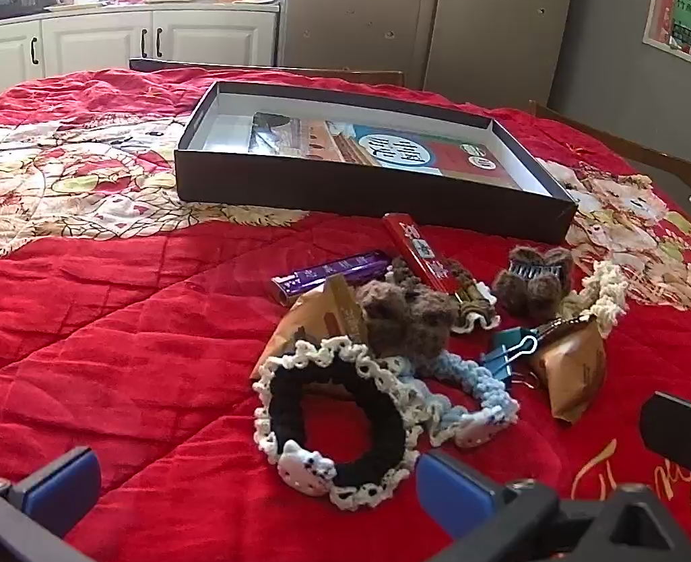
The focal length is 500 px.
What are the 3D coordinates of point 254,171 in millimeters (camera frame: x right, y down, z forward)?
(-63, -78, 345)

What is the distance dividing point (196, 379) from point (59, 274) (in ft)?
0.391

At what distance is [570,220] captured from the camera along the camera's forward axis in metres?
0.386

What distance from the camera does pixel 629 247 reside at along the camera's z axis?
1.421ft

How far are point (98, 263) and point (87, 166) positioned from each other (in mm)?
156

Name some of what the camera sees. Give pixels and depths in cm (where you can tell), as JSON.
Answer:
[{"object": "brown paper pyramid pack", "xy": [573, 369], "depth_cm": 23.1}, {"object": "purple bar", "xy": [331, 275]}, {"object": "blue binder clip", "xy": [509, 352], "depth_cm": 25.2}, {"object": "red bar", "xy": [425, 255], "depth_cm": 30.4}, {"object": "shallow black box", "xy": [378, 187], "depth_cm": 36.0}, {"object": "light blue crocheted band", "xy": [479, 399]}]

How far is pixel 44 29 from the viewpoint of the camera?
147.9 cm

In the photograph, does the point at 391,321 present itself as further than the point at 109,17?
No

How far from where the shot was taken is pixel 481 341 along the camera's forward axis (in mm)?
272

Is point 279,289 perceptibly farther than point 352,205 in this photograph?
No

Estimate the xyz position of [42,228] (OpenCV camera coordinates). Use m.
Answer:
(-0.203, -0.040, 0.294)

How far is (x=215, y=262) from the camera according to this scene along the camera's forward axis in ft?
0.972

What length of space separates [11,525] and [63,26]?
2004mm

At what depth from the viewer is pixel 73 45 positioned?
5.075 feet

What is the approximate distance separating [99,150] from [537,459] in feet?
1.404

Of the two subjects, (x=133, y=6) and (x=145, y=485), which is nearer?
(x=145, y=485)

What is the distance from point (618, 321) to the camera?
1.051 ft

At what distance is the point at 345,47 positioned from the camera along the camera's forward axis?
1.410m
